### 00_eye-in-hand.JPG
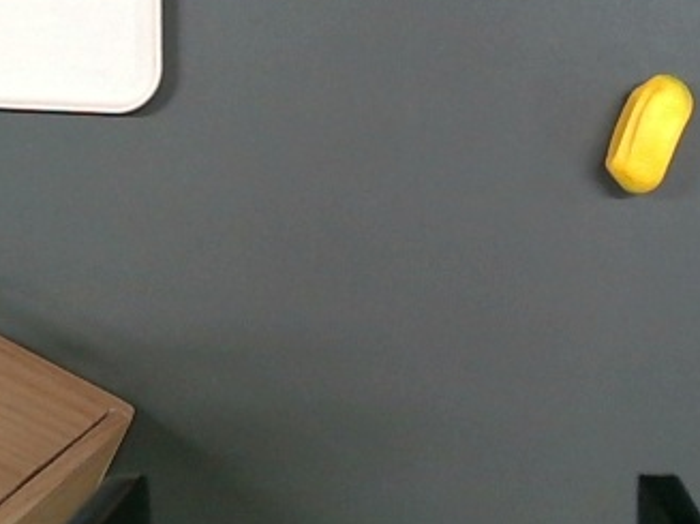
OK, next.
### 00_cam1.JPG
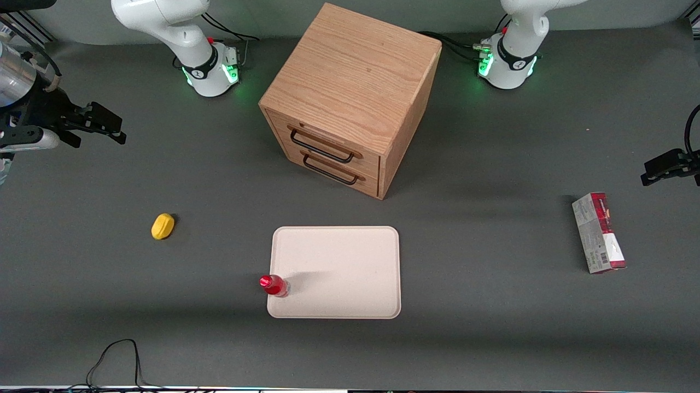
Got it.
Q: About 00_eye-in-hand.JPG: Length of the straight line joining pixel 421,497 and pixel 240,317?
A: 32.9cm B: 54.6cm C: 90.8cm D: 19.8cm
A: D
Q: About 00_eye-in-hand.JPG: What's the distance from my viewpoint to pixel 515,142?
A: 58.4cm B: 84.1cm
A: A
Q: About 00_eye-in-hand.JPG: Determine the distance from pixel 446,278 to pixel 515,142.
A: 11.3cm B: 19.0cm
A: A
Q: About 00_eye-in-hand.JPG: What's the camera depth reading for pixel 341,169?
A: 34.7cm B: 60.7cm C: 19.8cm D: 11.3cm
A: B
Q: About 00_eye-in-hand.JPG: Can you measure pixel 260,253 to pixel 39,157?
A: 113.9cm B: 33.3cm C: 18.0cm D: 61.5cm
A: C
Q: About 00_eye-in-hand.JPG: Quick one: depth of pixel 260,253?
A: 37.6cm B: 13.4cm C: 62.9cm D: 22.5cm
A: C
